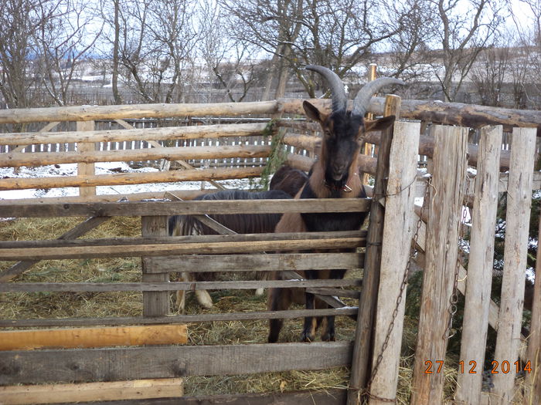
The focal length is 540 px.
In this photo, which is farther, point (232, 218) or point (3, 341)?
point (232, 218)

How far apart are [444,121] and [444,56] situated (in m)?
11.5

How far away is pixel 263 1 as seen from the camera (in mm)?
14039

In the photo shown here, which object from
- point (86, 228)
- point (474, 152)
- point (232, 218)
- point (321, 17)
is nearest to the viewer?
point (86, 228)

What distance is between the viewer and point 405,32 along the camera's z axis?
14.1 meters

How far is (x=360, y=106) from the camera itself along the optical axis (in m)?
4.00

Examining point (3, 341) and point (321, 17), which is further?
point (321, 17)

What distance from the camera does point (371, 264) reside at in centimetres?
327

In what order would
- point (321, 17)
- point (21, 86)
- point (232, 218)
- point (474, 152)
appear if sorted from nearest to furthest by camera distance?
point (474, 152), point (232, 218), point (21, 86), point (321, 17)

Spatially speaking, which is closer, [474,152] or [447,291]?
[447,291]

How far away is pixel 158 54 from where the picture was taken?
15273 mm

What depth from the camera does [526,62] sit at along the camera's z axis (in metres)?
13.9

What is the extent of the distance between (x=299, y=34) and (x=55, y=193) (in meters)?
7.51

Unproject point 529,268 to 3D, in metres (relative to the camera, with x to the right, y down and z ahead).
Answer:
(2.10, 0.53, 4.40)

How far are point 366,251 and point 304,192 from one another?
124 cm

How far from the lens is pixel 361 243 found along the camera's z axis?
334cm

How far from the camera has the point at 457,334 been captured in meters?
4.19

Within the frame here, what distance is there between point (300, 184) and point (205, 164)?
24.7ft

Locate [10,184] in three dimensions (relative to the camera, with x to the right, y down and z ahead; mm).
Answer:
(-3956, -270, 8273)

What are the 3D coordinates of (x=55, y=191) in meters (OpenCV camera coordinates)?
(-4.22, -0.21, 10.66)

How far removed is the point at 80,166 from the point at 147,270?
6390mm

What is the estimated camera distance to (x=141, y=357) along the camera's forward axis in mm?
3154

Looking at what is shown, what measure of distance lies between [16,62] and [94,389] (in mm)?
9758
